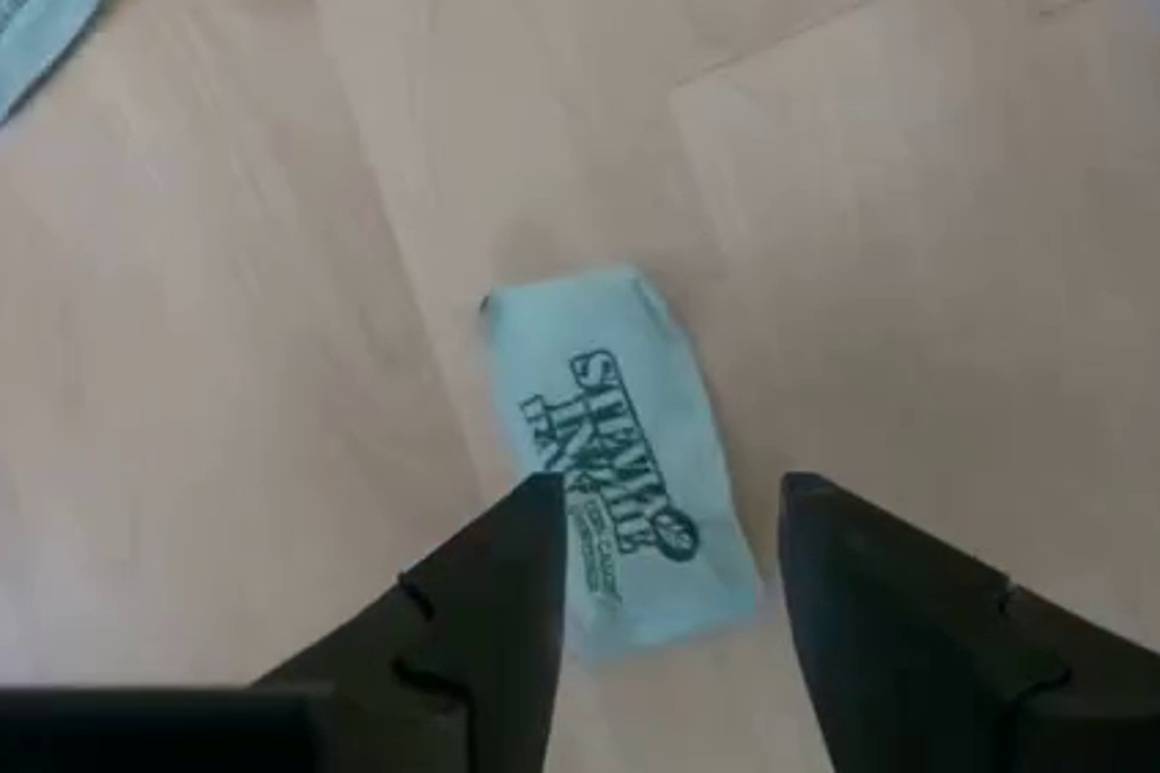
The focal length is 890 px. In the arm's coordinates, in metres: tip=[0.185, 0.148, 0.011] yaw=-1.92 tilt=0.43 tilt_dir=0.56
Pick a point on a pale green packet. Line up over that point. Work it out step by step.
Pale green packet: pixel (626, 467)
Where the gripper would land: (706, 470)
Gap right in the image ≈ -0.012 m
Gap up in the image ≈ 0.000 m
Image right, in the arm's axes = (cos(yaw), sin(yaw)) = (cos(-1.92), sin(-1.92)) = (-0.342, -0.940)
Image up, in the arm's axes = (-sin(yaw), cos(yaw)) = (0.940, -0.342)
Move = gap right * image right + gap up * image up = -0.012 * (-0.342, -0.940) + 0.000 * (0.940, -0.342) = (0.004, 0.011) m
Target = tip + move = (0.185, 0.148) + (0.004, 0.011) = (0.189, 0.159) m
Length of the move = sqrt(0.004^2 + 0.011^2) = 0.012 m
Lined up before moving (within 0.02 m)? 0.012 < 0.02, so yes
